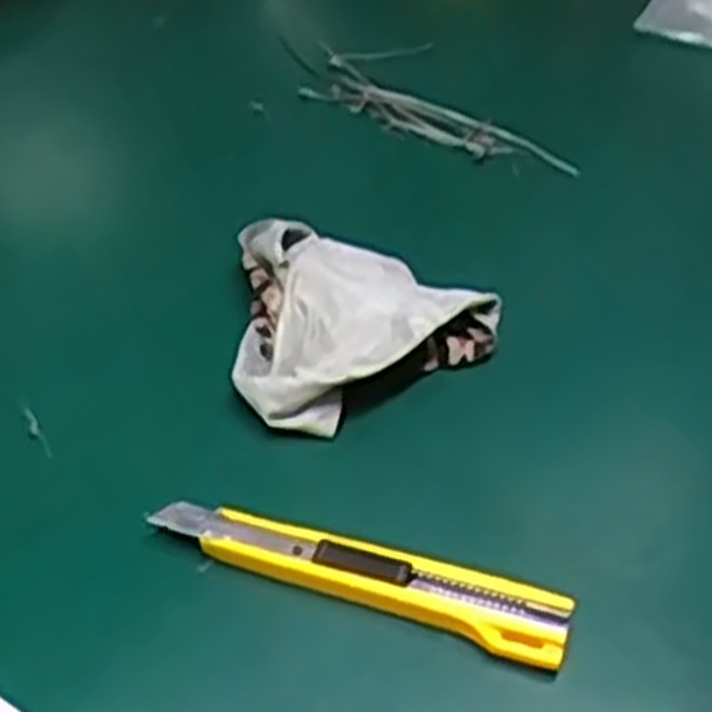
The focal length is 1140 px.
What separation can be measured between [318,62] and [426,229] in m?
0.114

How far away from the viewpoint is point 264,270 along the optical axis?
43.9cm

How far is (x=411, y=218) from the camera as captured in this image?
22.13 inches

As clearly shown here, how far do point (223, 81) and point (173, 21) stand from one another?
65mm

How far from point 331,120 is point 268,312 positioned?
0.172 metres

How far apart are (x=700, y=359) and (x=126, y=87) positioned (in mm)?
394

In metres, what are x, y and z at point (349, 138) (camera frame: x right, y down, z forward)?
(-0.003, -0.106, 0.558)

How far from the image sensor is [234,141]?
57.1 cm

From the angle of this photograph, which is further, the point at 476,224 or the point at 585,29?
the point at 585,29

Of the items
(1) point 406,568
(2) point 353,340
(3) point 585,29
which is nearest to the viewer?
(1) point 406,568

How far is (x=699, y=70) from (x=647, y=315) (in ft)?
0.578

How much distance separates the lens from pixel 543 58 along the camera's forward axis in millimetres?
681

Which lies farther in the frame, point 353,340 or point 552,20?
point 552,20

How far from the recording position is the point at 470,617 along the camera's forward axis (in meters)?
0.335

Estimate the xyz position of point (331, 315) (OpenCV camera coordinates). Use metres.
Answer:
(-0.009, -0.015, 0.416)

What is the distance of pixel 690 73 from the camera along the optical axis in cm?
62.0

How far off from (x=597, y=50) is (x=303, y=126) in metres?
0.199

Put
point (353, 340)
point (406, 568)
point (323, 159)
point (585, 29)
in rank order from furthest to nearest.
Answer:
point (585, 29) > point (323, 159) > point (353, 340) > point (406, 568)

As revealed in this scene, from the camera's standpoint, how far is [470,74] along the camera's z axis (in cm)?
70.0

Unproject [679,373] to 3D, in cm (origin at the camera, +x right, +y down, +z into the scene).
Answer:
(21.3, 1.1, 75.3)

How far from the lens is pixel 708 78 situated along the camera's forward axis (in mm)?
613

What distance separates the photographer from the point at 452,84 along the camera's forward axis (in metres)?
0.709

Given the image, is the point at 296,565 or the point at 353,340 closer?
the point at 296,565
